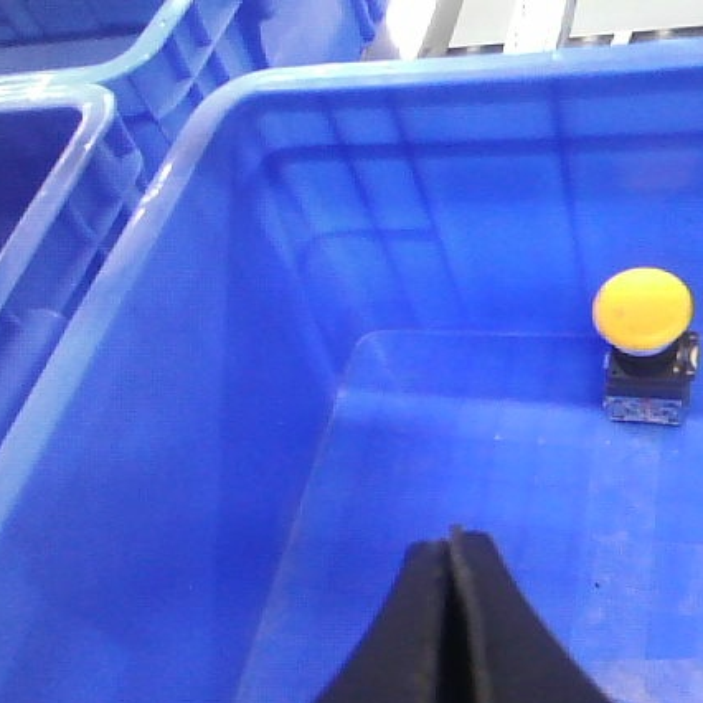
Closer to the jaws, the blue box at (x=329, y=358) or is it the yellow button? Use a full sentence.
Between the blue box at (x=329, y=358) and the yellow button, the closer to the fingers is the yellow button.

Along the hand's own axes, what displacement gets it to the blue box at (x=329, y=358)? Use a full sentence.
The hand-frame displacement from the fingertips to the blue box at (x=329, y=358) is 2.2 inches left, 2.4 inches down and 11.2 inches forward.

